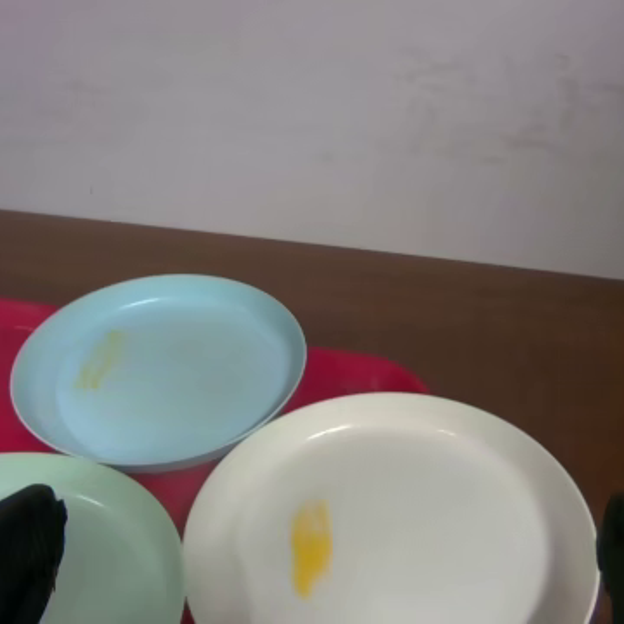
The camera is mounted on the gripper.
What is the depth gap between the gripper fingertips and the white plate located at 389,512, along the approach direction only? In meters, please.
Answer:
Approx. 0.146 meters.
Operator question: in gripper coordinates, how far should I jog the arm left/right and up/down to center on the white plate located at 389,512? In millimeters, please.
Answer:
You'd move 30 millimeters right and 141 millimeters down.
